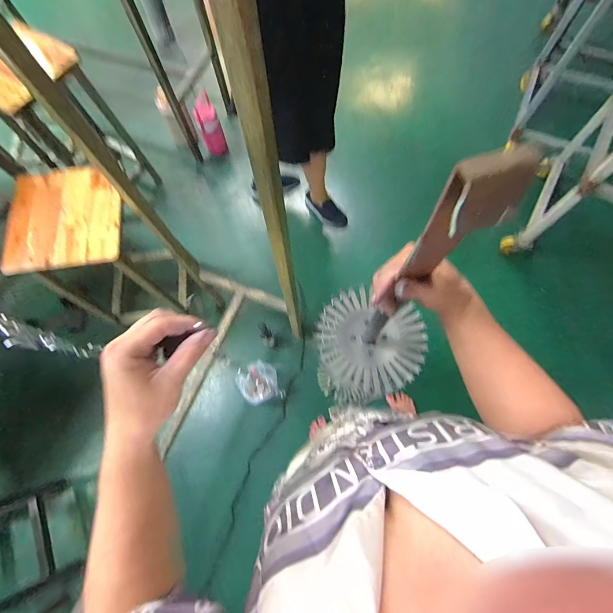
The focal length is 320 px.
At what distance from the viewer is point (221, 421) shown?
4.144ft

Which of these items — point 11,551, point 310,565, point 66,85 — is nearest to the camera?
point 310,565

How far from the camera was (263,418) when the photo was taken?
4.197ft

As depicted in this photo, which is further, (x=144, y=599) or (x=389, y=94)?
(x=389, y=94)

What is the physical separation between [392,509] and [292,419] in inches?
41.24

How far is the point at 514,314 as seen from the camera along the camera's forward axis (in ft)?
5.289

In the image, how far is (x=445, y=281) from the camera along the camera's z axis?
0.325 metres

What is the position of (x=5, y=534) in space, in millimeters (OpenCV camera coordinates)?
(-1042, 788, 1114)

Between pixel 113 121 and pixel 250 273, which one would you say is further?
pixel 250 273

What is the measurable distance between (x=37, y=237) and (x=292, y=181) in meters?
1.077

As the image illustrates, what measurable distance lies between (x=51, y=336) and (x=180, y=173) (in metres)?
0.981

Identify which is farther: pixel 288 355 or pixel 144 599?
pixel 288 355

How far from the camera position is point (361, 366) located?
60.8 cm

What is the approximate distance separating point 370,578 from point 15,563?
1550 mm

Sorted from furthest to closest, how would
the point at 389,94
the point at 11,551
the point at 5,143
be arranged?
the point at 389,94 > the point at 5,143 > the point at 11,551

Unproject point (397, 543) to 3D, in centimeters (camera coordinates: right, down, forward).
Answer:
(6.6, 17.2, 23.4)

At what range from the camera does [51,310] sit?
135.7 cm

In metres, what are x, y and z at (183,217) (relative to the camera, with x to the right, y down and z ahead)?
(-0.636, -0.460, 1.666)

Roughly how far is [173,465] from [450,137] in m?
2.131

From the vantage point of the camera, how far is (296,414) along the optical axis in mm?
1272

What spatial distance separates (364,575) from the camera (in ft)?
0.672

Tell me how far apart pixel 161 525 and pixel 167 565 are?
0.041 m

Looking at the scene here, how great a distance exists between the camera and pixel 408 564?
217 millimetres
